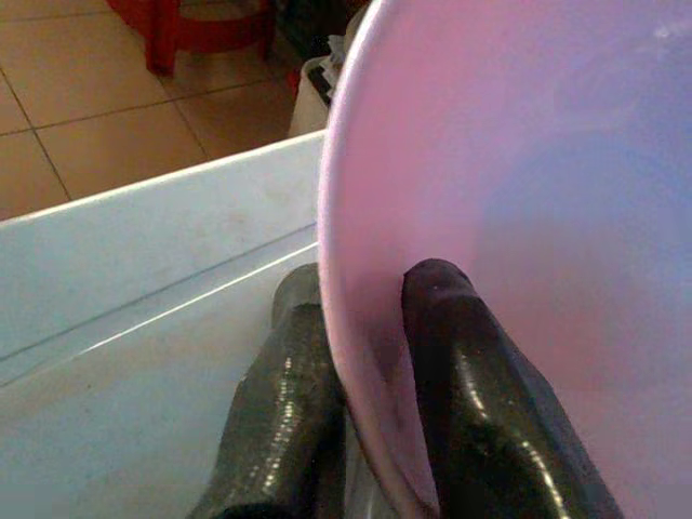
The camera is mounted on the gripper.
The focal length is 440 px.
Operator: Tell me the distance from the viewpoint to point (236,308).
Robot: 10.3 centimeters, roughly.
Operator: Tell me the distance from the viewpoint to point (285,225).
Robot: 11.3 centimeters, roughly.
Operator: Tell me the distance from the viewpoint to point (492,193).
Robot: 11.2 centimeters, roughly.
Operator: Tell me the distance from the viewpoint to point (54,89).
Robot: 86.1 centimeters, roughly.
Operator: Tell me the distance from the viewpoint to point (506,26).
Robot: 8.7 centimeters, roughly.
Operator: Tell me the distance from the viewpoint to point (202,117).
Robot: 92.7 centimeters, roughly.
